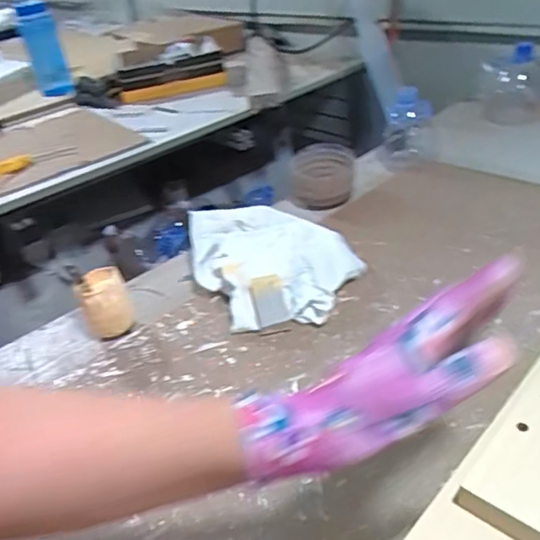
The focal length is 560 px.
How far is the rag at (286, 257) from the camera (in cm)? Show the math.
Edge pixels: (190, 265), (366, 265)
Physical span ≈ 23.1 cm
Apparent span = 366 - 190 = 176 px
Depth = focal length * physical span / apparent span = 560 * 23.1 / 176 = 73.5 cm
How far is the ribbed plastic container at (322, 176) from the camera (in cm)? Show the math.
Edge pixels: (322, 143), (322, 210)
Physical span ≈ 10.7 cm
Apparent span = 210 - 143 = 67 px
Depth = focal length * physical span / apparent span = 560 * 10.7 / 67 = 89.4 cm
